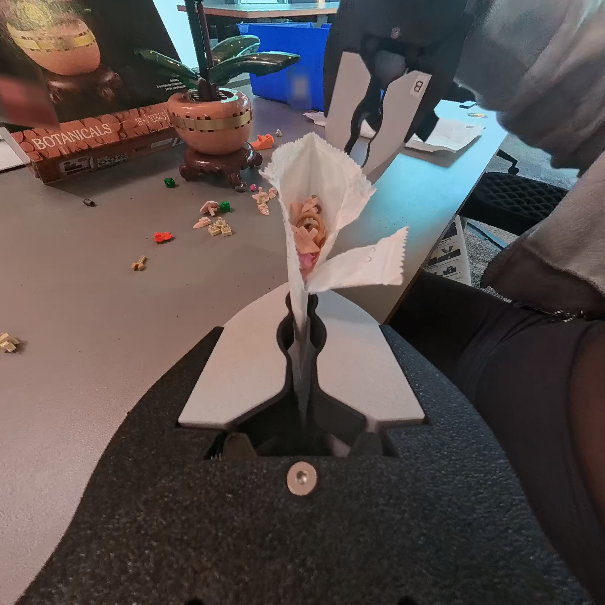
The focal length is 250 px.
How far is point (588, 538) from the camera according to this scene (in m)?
0.141

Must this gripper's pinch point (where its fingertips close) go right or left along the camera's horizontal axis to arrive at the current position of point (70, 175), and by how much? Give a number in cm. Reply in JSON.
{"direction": "left", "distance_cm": 26.3}

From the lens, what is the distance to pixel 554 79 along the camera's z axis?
0.670 feet

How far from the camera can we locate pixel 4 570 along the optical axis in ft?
0.301

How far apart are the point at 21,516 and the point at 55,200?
0.919 feet

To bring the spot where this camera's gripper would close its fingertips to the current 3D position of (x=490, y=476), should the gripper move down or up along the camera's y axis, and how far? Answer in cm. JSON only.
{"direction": "down", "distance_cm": 4.5}

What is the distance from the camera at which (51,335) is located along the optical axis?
0.155m

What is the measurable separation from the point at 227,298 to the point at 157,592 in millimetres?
151

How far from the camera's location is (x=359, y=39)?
0.585 feet

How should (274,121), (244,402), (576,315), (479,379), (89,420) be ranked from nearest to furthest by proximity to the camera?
(244,402) → (89,420) → (479,379) → (576,315) → (274,121)

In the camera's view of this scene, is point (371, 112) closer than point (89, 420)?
No

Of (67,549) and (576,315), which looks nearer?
(67,549)

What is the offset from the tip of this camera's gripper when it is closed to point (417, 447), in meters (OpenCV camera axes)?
(0.026, 0.042, -0.086)

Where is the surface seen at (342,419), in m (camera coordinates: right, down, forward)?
(0.011, 0.031, 0.068)

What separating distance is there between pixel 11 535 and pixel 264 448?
0.325 ft

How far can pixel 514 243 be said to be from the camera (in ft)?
0.984

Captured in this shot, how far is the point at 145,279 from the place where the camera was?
0.618ft

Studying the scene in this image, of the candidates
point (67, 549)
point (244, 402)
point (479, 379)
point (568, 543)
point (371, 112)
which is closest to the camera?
point (67, 549)

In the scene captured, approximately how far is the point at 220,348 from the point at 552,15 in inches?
12.62

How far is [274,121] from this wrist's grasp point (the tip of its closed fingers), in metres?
0.423

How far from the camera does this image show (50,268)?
193 mm

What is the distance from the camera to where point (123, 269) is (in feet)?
0.638

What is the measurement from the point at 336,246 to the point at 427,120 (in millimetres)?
118

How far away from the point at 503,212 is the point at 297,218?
1.136 feet

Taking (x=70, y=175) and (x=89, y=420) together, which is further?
(x=70, y=175)

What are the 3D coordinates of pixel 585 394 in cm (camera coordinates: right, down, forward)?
(18.8, 6.1, 16.9)

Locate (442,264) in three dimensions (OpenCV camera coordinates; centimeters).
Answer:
(43.5, -11.8, 78.9)
